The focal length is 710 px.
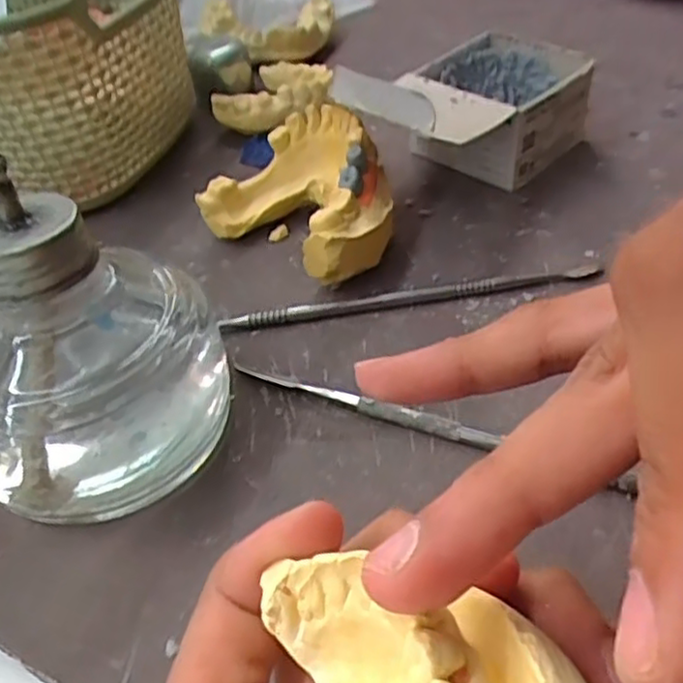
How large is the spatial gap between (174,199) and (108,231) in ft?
0.10

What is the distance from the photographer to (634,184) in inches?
11.35

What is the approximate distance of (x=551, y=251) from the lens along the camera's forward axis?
0.26 m

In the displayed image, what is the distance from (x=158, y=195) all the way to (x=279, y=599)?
0.23 metres

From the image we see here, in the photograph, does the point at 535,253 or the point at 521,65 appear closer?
the point at 535,253

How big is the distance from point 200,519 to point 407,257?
12.3 centimetres

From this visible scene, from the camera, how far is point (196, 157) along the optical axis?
12.86 inches

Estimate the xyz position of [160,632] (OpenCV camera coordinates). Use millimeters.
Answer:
(-43, 68, 167)

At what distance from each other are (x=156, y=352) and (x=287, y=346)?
0.05m

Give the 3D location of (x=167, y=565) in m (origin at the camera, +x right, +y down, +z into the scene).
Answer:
(-0.044, 0.057, 0.181)

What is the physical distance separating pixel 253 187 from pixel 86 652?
0.17m

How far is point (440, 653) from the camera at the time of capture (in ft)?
0.31

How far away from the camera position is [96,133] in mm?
273

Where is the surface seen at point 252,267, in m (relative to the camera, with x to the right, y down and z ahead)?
(-0.034, -0.028, 0.267)

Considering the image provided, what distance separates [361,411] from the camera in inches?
8.24

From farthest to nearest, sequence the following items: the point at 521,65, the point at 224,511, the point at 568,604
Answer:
the point at 521,65 > the point at 224,511 > the point at 568,604

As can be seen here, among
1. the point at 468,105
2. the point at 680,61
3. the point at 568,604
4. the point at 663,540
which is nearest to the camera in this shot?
the point at 663,540

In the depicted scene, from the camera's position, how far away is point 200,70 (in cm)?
35.2

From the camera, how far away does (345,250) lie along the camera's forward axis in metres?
0.23

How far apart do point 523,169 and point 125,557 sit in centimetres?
20.6

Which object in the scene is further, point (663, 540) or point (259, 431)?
point (259, 431)

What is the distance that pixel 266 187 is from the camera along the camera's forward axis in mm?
276

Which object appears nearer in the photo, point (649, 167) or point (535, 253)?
point (535, 253)
